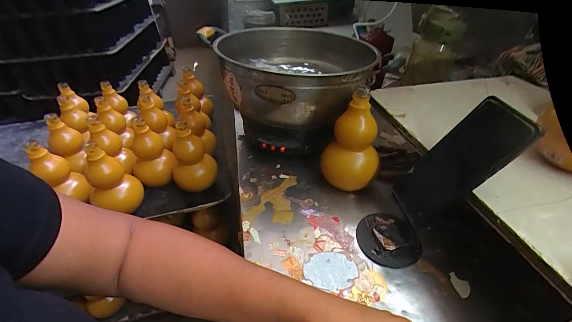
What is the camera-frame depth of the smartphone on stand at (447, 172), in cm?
36.8
